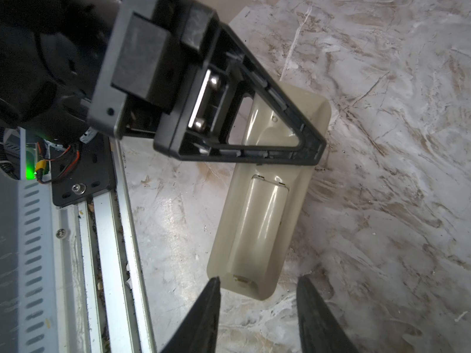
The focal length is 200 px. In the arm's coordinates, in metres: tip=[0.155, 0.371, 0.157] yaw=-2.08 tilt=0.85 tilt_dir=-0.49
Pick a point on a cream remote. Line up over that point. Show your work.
Cream remote: pixel (265, 198)
Going straight down, the gripper lands at: (258, 280)
Error right in the image ≈ 0.006 m
Error up in the image ≈ 0.043 m
Image right, in the arm's axes = (cos(yaw), sin(yaw)) = (cos(-2.08), sin(-2.08)) = (-0.487, -0.873)
Image up, in the arm's axes = (-sin(yaw), cos(yaw)) = (0.873, -0.487)
Move = error right × image right + error up × image up = 0.006 × (-0.487, -0.873) + 0.043 × (0.873, -0.487) = (0.035, -0.026) m
Target = tip + move = (0.155, 0.371) + (0.035, -0.026) = (0.190, 0.345) m
Distance to move = √(0.035² + (-0.026)²) = 0.044 m
Lined up before moving (within 0.02 m)? 0.044 ≥ 0.02, so no
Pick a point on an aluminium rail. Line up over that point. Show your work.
Aluminium rail: pixel (109, 244)
Going straight down, the gripper lands at: (258, 280)
Error right in the image ≈ -0.178 m
Error up in the image ≈ 0.028 m
Image right, in the arm's axes = (cos(yaw), sin(yaw)) = (cos(-2.08), sin(-2.08)) = (-0.487, -0.873)
Image up, in the arm's axes = (-sin(yaw), cos(yaw)) = (0.873, -0.487)
Move = error right × image right + error up × image up = -0.178 × (-0.487, -0.873) + 0.028 × (0.873, -0.487) = (0.111, 0.142) m
Target = tip + move = (0.155, 0.371) + (0.111, 0.142) = (0.266, 0.513) m
Distance to move = √(0.111² + 0.142²) = 0.180 m
Lined up before moving (within 0.02 m)? 0.180 ≥ 0.02, so no
